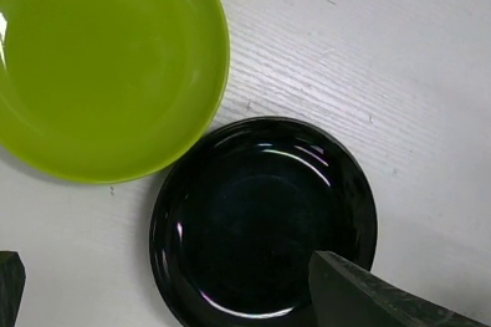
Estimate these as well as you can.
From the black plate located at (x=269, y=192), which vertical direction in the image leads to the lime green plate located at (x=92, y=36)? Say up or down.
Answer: up
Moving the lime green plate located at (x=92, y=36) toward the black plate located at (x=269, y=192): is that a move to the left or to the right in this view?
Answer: right
